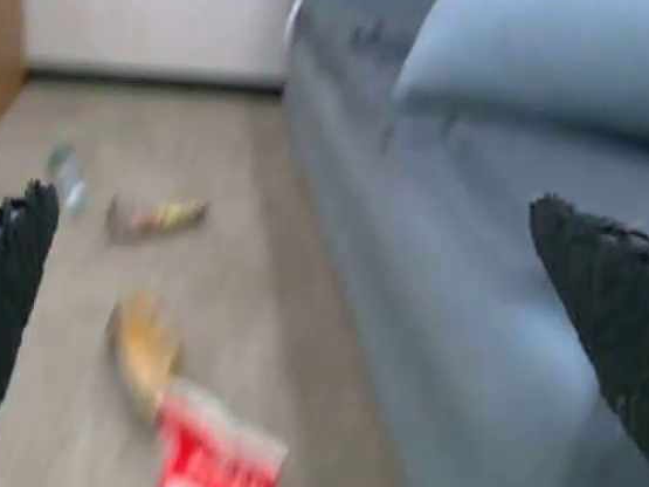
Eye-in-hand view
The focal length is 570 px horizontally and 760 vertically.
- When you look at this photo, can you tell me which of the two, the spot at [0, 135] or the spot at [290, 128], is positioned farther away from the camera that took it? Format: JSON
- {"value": "spot at [290, 128]"}
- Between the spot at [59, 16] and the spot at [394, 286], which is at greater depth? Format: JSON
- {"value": "spot at [59, 16]"}
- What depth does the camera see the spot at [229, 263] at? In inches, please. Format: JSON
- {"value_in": 42.1}
